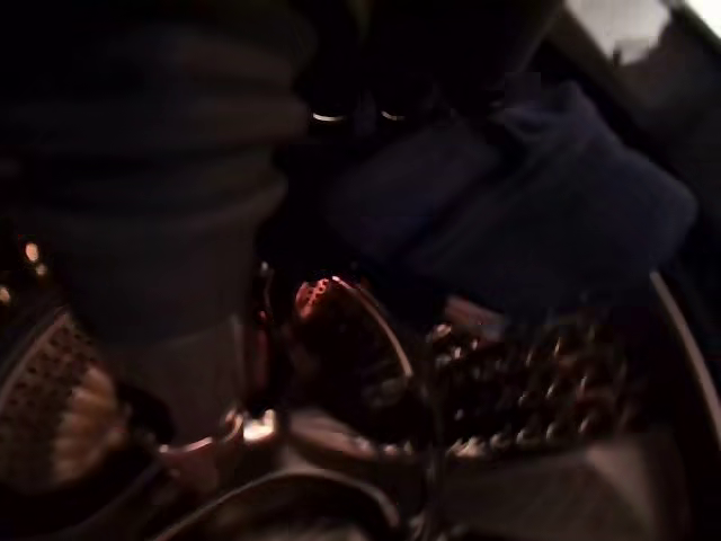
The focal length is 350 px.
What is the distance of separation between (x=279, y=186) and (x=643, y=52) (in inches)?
8.34

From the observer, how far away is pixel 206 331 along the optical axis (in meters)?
0.09

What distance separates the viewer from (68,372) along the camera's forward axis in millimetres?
392

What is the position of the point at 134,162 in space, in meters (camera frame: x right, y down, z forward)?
(-0.038, -0.023, 0.065)

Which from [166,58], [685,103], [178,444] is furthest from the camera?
[685,103]

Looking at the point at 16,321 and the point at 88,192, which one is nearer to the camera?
the point at 88,192

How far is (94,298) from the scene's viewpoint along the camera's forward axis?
0.07 meters

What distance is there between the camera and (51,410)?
383 mm

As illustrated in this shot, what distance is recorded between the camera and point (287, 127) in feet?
0.28

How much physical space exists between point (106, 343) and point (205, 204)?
4.1 centimetres

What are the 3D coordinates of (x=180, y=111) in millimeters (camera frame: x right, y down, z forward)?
(-30, -32, 65)

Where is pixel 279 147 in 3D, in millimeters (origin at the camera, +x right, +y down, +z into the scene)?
(-15, -34, 87)

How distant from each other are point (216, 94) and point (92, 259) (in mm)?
39

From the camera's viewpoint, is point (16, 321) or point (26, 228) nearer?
point (26, 228)

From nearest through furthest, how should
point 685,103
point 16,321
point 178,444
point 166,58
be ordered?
point 166,58, point 178,444, point 685,103, point 16,321

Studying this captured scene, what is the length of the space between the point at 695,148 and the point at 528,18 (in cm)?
18.1

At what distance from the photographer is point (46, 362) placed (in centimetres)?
37.9

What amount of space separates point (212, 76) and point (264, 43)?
1.2cm

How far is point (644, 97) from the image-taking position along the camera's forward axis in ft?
0.61

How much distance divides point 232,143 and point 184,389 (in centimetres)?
7.0

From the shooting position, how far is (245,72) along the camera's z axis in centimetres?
6.8

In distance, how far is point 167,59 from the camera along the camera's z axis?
0.06m

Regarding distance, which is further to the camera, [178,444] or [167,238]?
[178,444]
